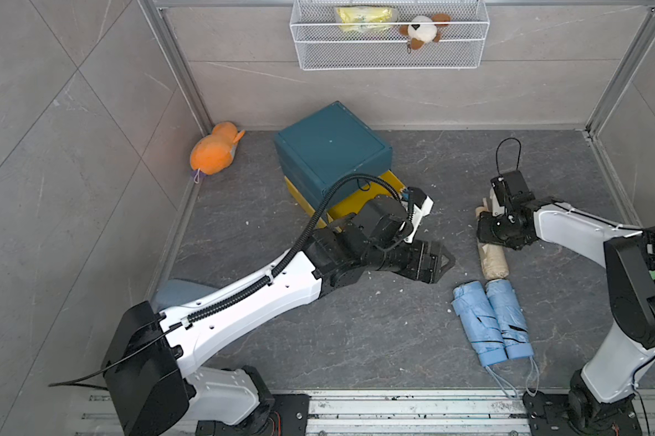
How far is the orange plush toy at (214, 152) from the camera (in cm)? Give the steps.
Endpoints: (200, 137), (229, 166)
Actual size ~ 11.4 cm
Apparent size = sqrt((229 - 200)**2 + (166 - 137)**2) = 41 px
Focal length ~ 400 px
Distance from the camera = focal length * actual size / apparent size = 400 * 11.4 / 41 = 111.2 cm
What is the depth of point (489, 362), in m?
0.801
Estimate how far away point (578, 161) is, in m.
1.156
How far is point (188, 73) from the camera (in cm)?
109.3
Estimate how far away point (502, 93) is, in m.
1.177
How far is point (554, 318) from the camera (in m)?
0.872
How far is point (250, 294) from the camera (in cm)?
47.3
